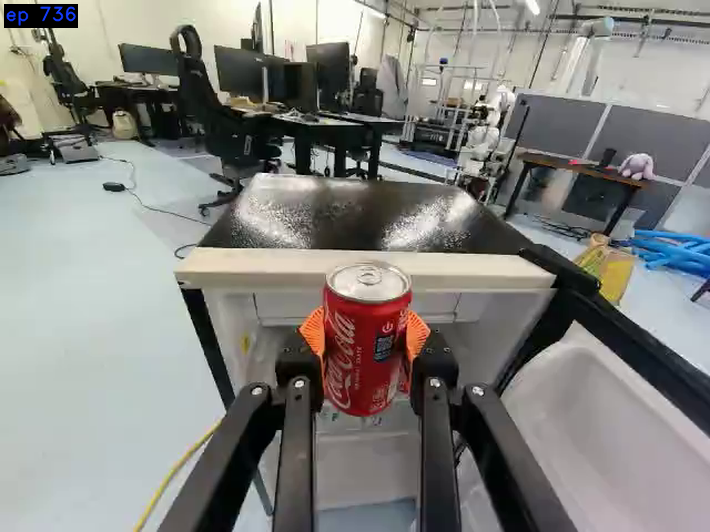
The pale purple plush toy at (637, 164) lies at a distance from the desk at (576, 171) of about 0.4 m.
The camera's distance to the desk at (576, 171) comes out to 2.3 m.
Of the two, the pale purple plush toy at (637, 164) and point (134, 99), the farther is point (134, 99).
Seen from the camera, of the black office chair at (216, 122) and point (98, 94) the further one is point (98, 94).
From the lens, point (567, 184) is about 2.7 m away.
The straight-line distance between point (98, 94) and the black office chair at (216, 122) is 4.5 m.
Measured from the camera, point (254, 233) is 0.3 m away.
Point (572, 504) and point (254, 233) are 0.5 m apart.
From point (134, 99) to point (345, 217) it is 5.6 m.
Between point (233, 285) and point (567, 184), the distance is 3.4 m.
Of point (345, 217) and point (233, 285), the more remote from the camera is point (345, 217).
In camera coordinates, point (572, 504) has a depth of 0.3 m.
